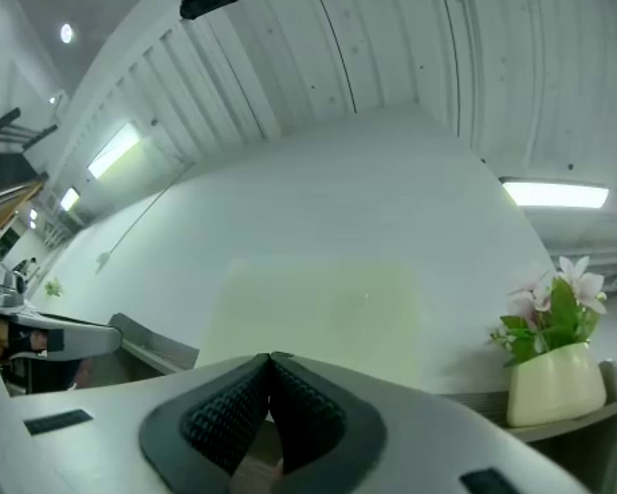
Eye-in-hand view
Q1. i need the depth for pixel 424,118
Report lengths in feet. Roughly is fine.
A1. 3ft

Q2. What is the depth value of pixel 99,155 in feet? Roughly is fine.
A2. 5ft

Q3. How far is pixel 196,65 from where the picture was taken in feet? Roughly is fine.
A3. 4ft

Q4. Taking depth into account, what's the distance between pixel 175,164 and pixel 424,118 in feet? Roughly is fine.
A4. 8ft

Q5. Report the depth value at pixel 175,164. Report lengths in feet. Roughly is fine.
A5. 7ft

Q6. What's the distance from my viewpoint to pixel 125,212 in feet? Roughly is fine.
A6. 6ft

Q7. what is distance of pixel 325,176 to the camera
Report lengths in feet. Roughly is fine.
A7. 3ft

